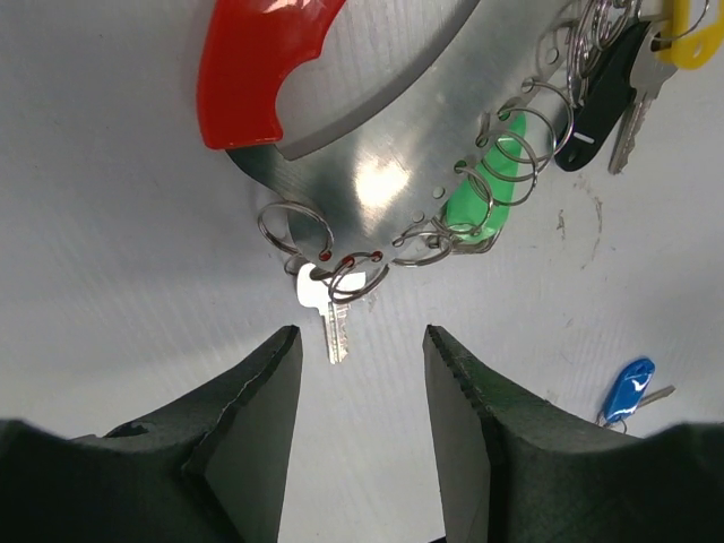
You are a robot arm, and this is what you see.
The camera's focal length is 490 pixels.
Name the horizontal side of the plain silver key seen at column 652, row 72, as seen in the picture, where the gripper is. left
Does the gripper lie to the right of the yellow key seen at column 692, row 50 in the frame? no
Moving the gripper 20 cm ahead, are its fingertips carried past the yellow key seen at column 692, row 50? yes
